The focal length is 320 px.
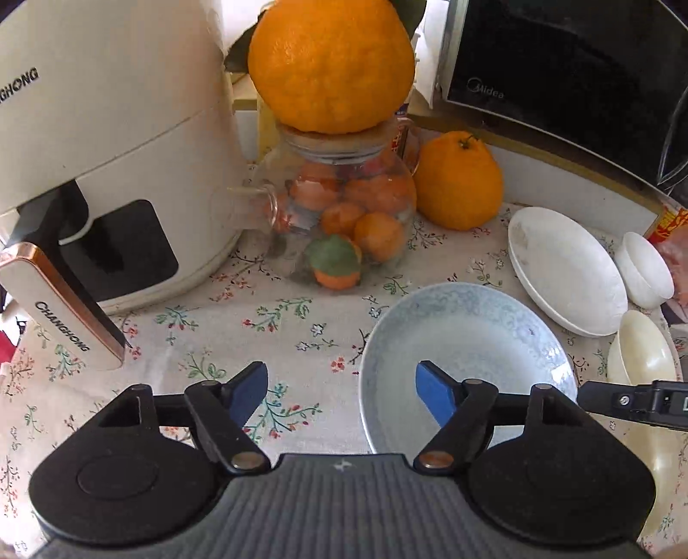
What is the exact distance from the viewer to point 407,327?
0.23 m

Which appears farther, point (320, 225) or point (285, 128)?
point (320, 225)

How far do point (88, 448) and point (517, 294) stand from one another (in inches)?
12.72

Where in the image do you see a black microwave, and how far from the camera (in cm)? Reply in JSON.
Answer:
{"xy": [559, 65], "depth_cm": 19.4}

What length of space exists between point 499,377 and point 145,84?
1.010 feet

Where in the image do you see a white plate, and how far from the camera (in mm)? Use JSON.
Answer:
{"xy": [563, 271], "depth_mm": 300}

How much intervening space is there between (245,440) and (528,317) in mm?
238

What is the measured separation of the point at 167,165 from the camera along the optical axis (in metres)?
0.16

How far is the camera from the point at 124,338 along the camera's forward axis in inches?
7.26

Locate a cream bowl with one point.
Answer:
(641, 353)

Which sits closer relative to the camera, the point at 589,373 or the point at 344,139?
the point at 344,139

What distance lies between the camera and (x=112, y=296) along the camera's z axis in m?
0.20

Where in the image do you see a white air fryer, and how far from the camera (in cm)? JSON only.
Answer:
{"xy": [108, 172], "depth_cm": 13.4}

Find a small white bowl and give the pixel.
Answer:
[645, 271]

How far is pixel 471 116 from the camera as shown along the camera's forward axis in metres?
0.33

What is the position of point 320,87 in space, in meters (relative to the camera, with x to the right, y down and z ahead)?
(-0.010, -0.097, 0.129)

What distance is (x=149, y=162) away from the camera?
148mm

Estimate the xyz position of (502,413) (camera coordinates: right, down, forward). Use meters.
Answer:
(0.049, 0.037, 0.083)

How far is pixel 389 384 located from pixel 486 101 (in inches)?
10.77

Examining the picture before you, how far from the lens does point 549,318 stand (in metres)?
0.26

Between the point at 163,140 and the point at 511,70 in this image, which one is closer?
the point at 163,140

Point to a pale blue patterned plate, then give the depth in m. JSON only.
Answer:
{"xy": [465, 344], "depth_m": 0.238}

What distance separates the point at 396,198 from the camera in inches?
9.45
